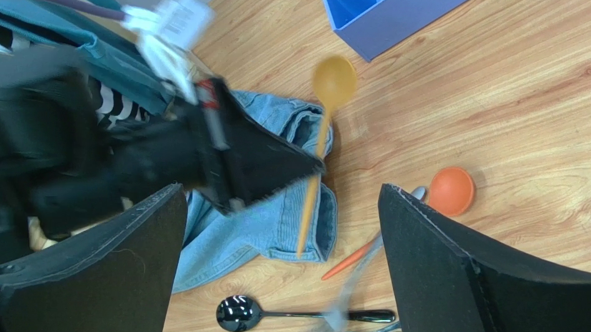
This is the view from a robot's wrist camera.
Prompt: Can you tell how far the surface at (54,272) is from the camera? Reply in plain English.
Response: 0.069 m from the camera.

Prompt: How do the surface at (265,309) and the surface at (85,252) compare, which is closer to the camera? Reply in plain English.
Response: Should be the surface at (85,252).

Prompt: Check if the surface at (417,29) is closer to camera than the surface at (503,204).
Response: no

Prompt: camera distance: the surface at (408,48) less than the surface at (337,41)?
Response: yes

